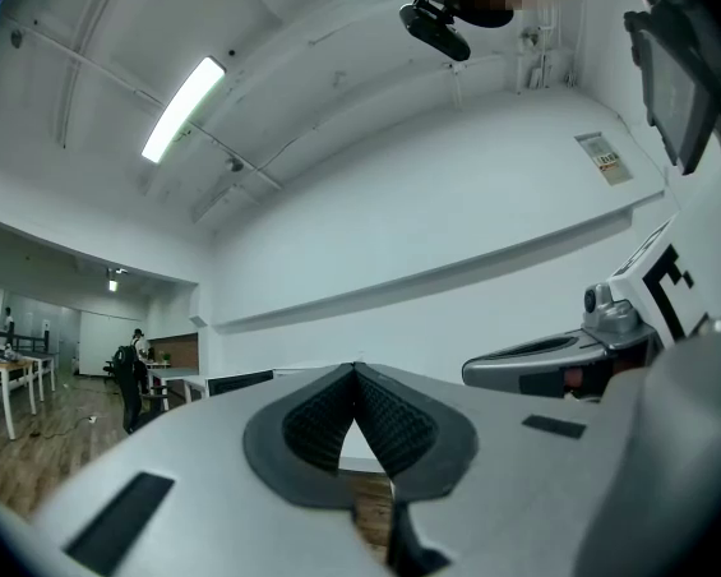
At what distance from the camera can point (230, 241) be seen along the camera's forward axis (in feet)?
7.946

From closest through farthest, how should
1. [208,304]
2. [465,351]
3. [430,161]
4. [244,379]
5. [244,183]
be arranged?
[244,379] → [465,351] → [430,161] → [244,183] → [208,304]

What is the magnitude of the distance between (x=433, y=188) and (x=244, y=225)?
2.423 meters

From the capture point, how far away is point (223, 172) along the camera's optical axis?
186.8cm

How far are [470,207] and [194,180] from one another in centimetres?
320.3

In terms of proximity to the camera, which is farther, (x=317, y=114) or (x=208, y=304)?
(x=208, y=304)

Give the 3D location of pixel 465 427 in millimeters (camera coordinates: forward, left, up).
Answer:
(49, -32, -43)

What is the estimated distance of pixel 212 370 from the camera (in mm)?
2155

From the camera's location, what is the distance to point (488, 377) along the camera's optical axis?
0.380 feet

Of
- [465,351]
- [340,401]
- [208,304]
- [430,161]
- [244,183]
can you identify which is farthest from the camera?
[208,304]

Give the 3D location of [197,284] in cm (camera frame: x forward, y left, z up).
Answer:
(232.8, 244.1, 2.2)

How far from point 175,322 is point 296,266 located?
3256 mm

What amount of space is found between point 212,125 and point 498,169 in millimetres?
2638

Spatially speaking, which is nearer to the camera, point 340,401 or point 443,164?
point 340,401

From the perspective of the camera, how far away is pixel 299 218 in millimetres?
1889

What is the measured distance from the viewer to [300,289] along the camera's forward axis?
1.741 metres

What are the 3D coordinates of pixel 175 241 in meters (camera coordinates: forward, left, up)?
(2.036, 2.678, 0.627)

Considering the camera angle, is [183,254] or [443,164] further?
[183,254]

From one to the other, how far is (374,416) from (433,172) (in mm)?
1743

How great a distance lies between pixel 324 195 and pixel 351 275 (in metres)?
0.918

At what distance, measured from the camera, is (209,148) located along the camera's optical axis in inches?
57.83

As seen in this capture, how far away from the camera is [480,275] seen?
1.273 meters

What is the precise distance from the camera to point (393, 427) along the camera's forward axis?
0.243ft
